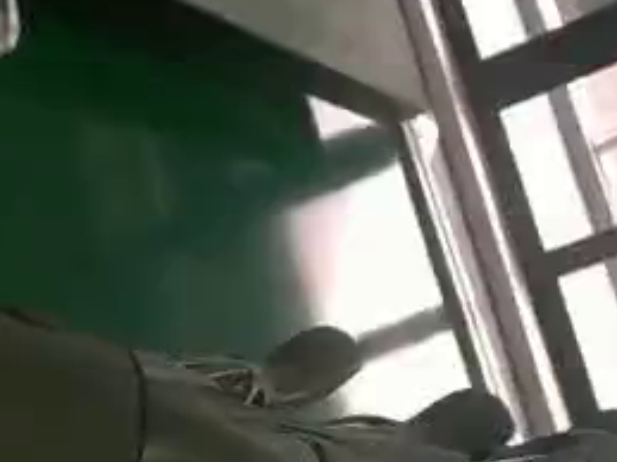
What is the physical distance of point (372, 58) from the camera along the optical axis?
0.86 metres

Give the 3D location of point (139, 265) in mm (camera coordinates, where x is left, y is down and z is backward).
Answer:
(89, 18, -589)

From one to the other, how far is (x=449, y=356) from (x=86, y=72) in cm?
45.0

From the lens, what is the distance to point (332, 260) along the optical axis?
78.2 centimetres

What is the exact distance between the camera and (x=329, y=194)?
81.4 cm

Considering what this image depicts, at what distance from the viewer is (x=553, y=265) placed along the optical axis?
3.32 m

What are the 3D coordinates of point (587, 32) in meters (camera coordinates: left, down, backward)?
(-0.918, -0.654, -3.268)

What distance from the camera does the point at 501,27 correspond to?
3.48 m

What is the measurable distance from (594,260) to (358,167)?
2533mm

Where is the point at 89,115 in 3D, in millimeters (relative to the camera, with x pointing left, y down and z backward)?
(118, -65, -593)

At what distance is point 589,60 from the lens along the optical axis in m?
3.26

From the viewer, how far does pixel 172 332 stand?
592mm

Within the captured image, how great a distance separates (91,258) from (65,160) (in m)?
0.05

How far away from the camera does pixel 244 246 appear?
27.04 inches

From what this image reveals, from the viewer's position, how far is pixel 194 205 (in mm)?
652

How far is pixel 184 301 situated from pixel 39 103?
13.7 cm
